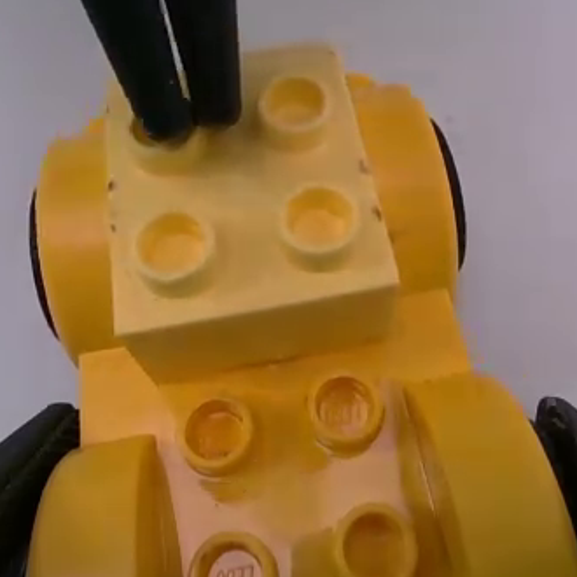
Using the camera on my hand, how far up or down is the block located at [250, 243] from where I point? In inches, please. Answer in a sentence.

Jog 1.3 in up.

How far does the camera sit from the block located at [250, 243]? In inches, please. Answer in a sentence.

The block located at [250, 243] sits about 3.0 in away.

